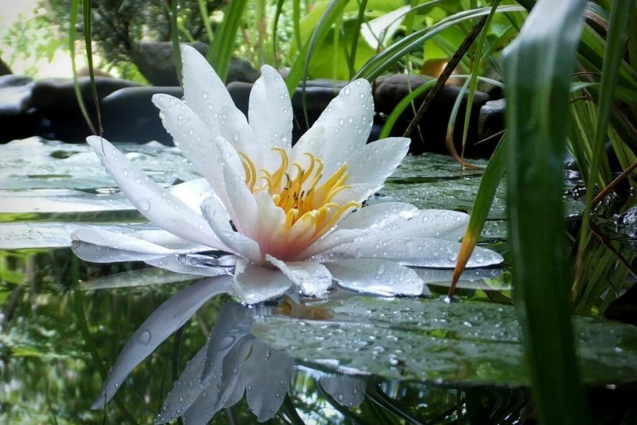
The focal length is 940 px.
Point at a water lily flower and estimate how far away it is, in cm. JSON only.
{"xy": [277, 198], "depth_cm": 28.2}
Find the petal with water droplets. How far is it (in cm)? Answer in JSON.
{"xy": [412, 252], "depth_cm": 28.7}
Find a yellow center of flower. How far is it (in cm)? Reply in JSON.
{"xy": [302, 191], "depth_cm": 29.0}
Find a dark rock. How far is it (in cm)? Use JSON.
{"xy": [165, 63], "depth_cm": 160.8}
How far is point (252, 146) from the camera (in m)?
0.289
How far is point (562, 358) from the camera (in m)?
0.154
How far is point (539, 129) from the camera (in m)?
0.161
